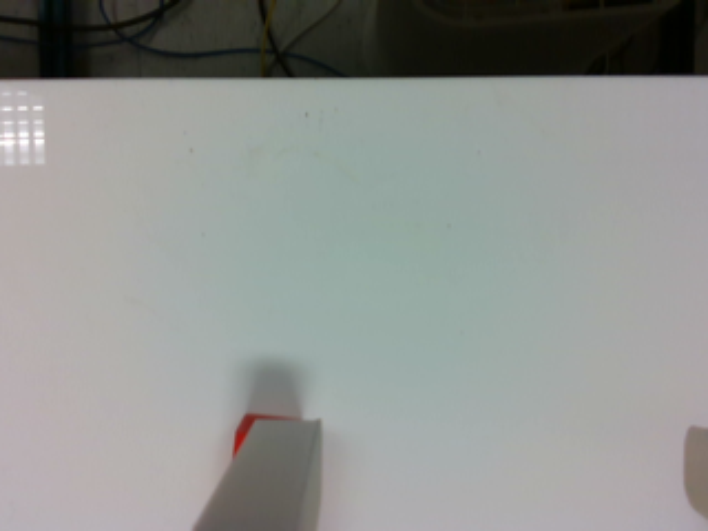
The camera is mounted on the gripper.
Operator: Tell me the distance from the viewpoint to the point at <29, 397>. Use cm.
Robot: 33.4 centimetres
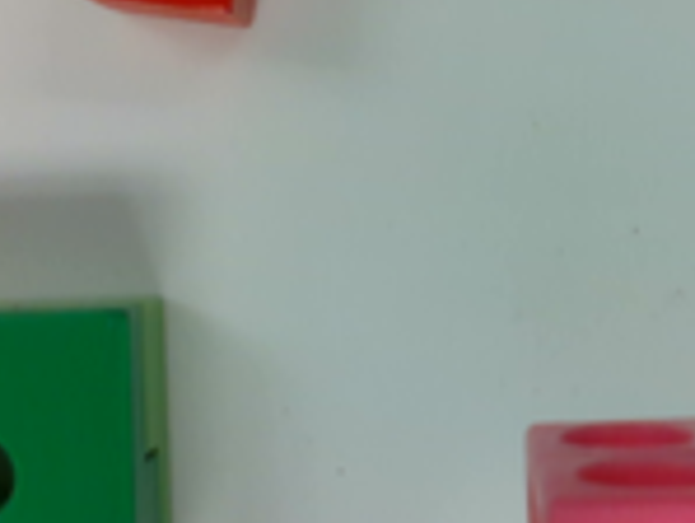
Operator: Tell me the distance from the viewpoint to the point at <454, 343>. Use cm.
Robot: 29.4 centimetres
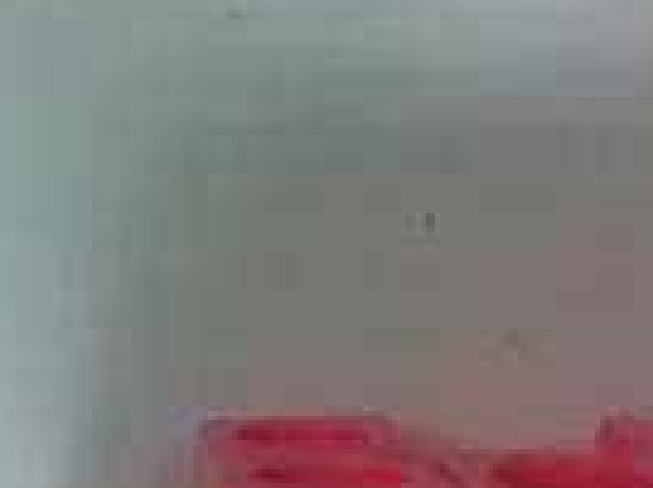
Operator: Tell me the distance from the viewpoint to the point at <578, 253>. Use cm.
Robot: 16.2 centimetres
